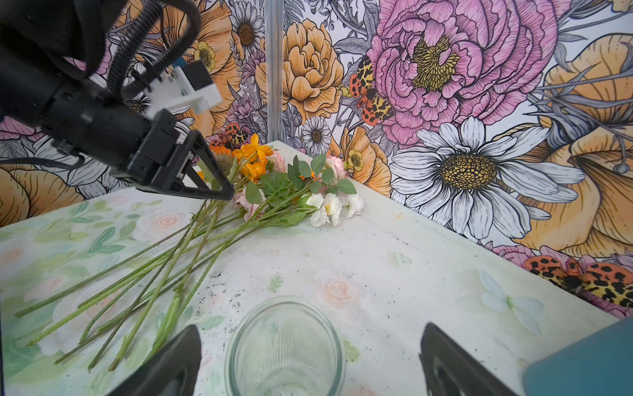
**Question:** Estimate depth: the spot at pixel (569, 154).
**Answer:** 39.9 cm

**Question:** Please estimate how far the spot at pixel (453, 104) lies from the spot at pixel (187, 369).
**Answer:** 58.1 cm

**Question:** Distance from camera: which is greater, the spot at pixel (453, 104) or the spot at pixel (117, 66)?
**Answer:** the spot at pixel (453, 104)

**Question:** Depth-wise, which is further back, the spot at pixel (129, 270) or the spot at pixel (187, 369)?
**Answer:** the spot at pixel (129, 270)

